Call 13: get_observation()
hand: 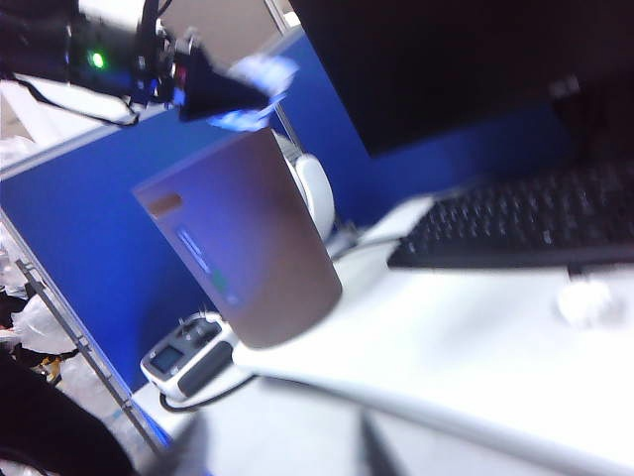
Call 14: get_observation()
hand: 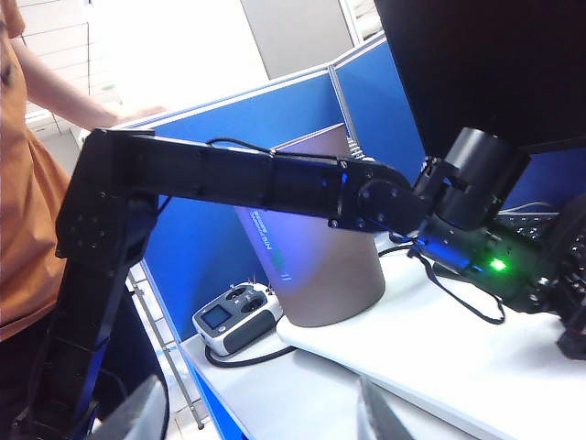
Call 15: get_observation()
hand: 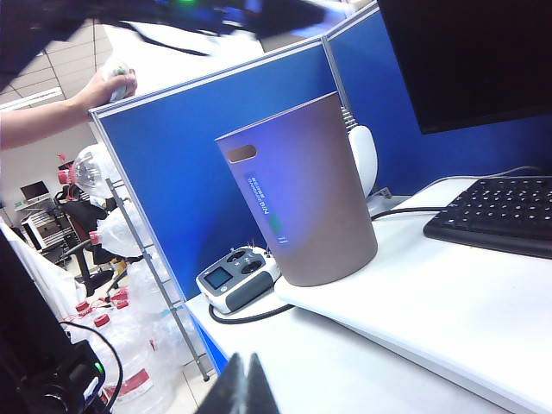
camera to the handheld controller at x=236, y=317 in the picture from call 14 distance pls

751 mm

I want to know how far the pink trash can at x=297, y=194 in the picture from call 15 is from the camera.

539 mm

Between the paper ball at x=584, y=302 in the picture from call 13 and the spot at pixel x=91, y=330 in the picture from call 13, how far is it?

759 mm

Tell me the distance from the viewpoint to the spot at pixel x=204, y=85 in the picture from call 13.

366 mm

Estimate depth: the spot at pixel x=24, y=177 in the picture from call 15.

4510 mm

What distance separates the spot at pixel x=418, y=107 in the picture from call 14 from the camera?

659 mm

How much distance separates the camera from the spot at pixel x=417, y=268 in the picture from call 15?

532 mm

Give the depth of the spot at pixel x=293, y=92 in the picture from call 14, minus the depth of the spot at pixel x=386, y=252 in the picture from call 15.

386 mm

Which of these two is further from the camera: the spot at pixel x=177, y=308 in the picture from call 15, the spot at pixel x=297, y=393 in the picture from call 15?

the spot at pixel x=177, y=308 in the picture from call 15

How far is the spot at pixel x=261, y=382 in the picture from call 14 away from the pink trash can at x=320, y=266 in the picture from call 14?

199 mm

